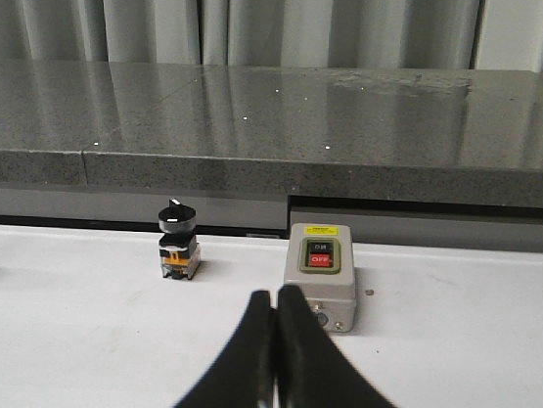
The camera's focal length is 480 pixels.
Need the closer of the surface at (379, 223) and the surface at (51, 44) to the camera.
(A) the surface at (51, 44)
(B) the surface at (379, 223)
B
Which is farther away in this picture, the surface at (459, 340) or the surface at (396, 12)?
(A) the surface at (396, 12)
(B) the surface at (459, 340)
A
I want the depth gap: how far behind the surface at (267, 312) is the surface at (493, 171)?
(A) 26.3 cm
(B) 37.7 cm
B
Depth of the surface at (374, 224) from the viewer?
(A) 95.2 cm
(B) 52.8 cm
B
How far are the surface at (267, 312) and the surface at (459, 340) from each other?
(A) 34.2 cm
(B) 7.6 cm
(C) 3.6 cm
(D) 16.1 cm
A
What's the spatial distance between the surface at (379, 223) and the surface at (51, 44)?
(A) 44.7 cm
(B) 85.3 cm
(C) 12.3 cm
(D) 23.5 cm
B
